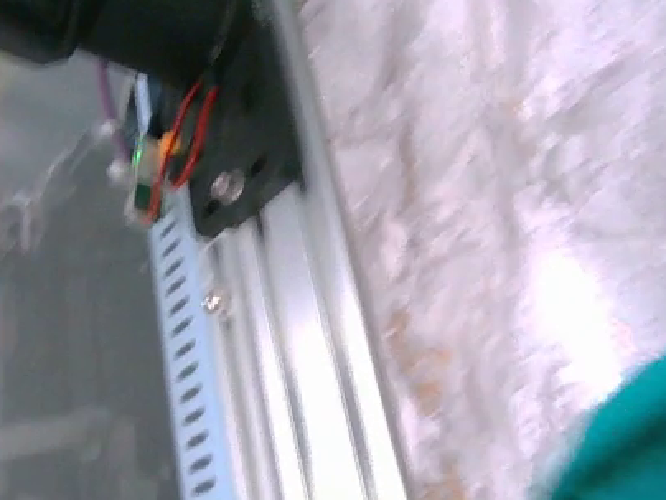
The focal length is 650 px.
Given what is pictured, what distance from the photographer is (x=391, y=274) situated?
22.1 cm

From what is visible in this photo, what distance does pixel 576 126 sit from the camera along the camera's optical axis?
0.18m

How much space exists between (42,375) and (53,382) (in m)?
0.02

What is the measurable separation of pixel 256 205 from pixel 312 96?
5.1 centimetres

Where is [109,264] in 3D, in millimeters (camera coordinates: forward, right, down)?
(386, -130, 9)

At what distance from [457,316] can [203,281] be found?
0.484ft

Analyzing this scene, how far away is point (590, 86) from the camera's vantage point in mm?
178

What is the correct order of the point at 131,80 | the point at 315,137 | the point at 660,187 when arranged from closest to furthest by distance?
the point at 660,187 < the point at 315,137 < the point at 131,80

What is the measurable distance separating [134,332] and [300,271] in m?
0.14

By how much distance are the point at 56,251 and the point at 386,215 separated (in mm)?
304

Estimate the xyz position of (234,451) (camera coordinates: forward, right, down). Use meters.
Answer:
(0.269, -0.041, 0.085)

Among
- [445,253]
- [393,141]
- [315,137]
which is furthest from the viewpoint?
[315,137]

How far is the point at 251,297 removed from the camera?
0.28 metres

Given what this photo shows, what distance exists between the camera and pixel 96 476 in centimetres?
35.8

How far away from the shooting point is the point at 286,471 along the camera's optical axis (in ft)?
0.80

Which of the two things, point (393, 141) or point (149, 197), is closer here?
point (393, 141)

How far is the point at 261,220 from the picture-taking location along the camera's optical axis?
0.928 feet

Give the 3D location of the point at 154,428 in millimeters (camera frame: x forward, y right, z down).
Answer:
(320, -89, 89)

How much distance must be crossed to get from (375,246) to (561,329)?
78mm

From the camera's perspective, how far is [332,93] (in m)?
0.26

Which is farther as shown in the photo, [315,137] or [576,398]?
[315,137]

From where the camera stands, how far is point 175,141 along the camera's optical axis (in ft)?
1.06

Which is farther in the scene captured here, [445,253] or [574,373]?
[445,253]
